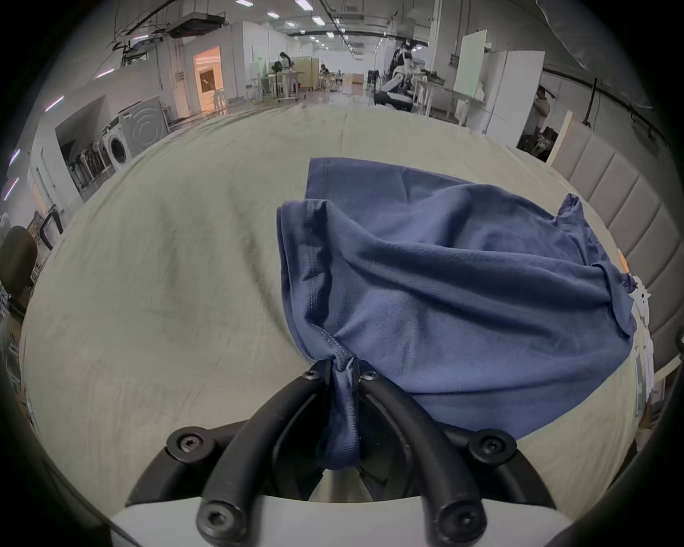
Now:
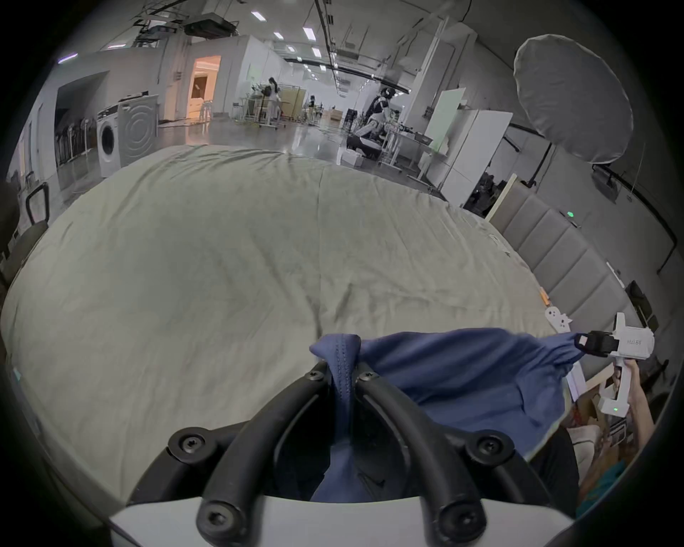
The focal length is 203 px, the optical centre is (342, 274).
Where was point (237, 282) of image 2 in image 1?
[189, 266]
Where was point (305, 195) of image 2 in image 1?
[325, 130]
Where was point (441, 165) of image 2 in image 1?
[480, 112]
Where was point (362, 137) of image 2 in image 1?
[390, 91]
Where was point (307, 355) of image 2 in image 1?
hidden
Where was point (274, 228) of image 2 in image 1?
[272, 169]
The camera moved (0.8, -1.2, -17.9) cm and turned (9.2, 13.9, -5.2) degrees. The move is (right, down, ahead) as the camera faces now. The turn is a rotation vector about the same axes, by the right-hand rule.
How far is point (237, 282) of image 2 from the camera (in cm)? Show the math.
Match in image 1: (189, 266)
Lens distortion: too large to triangulate
Depth ≈ 27.7 cm
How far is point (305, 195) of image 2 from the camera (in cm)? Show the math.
Match in image 1: (325, 130)
Lens distortion: too large to triangulate
Depth ≈ 54.7 cm
